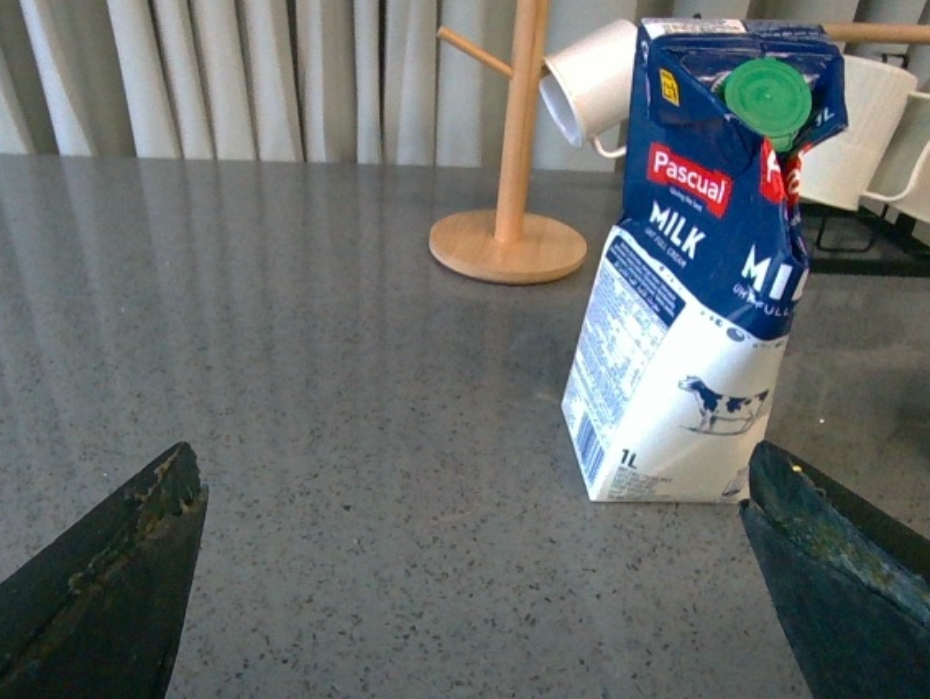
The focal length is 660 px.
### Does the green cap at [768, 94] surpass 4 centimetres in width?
No.

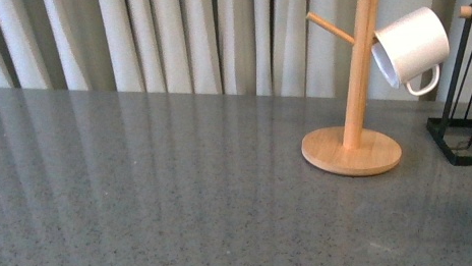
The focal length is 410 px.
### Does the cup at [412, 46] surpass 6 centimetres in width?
Yes.

